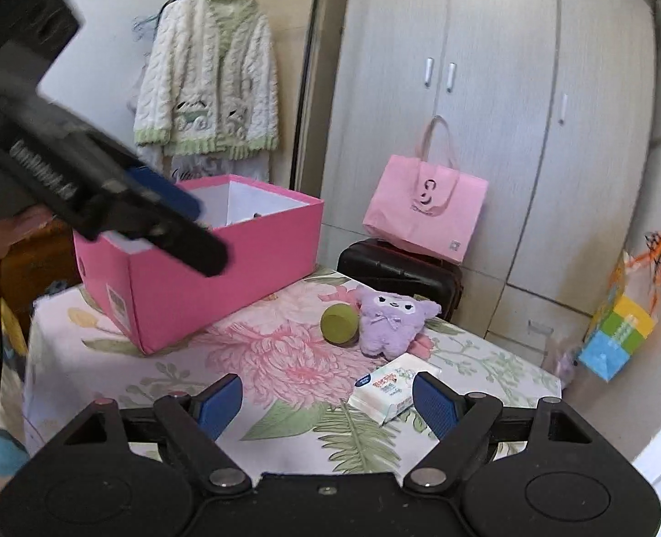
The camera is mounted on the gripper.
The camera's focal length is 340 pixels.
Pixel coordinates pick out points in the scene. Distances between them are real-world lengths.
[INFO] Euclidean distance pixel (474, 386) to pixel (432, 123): 87.6 cm.
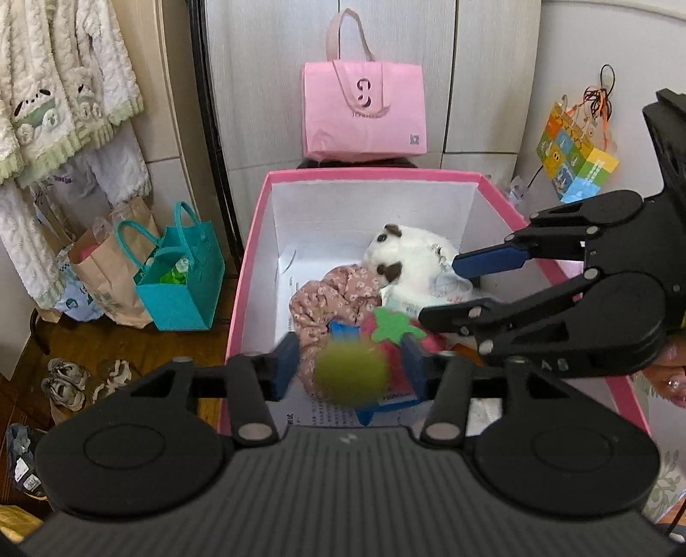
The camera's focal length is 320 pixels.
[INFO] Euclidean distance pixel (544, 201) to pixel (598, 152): 39.7 cm.
